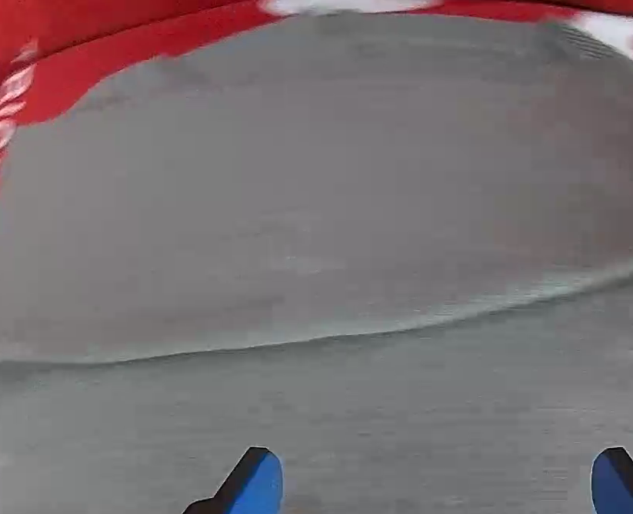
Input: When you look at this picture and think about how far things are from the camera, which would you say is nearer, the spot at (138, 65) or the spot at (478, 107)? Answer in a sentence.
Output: The spot at (478, 107) is closer.
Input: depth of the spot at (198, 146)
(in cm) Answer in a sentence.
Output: It's 21.5 centimeters away.
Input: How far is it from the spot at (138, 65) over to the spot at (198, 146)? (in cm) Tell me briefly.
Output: 9.2 centimeters
